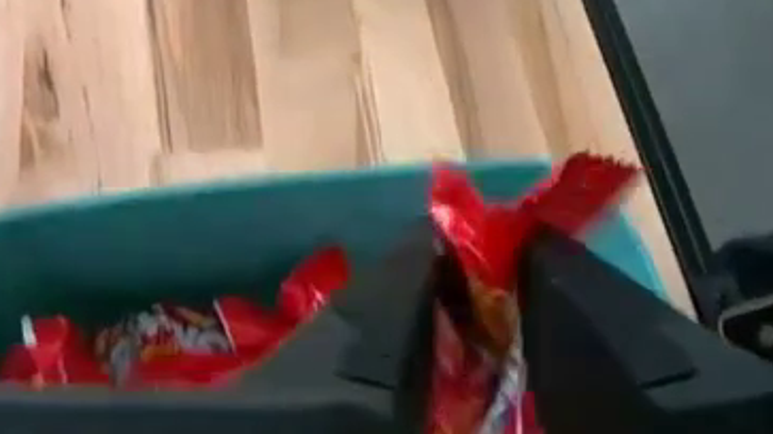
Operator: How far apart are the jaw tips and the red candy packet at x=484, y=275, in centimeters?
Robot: Approximately 1.1 cm
